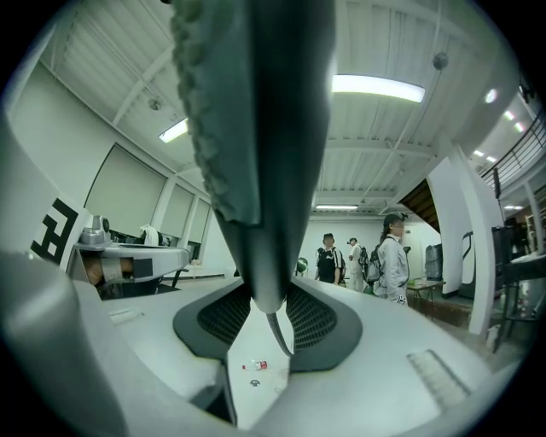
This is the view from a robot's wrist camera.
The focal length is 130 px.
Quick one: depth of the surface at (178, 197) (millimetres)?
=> 3097 millimetres
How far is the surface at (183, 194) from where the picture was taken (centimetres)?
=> 323.8 centimetres
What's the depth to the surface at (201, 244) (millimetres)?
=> 3875 millimetres
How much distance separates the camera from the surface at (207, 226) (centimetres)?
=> 401.4 centimetres
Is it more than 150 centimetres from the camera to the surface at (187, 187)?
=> Yes
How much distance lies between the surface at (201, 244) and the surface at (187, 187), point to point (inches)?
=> 73.5 inches
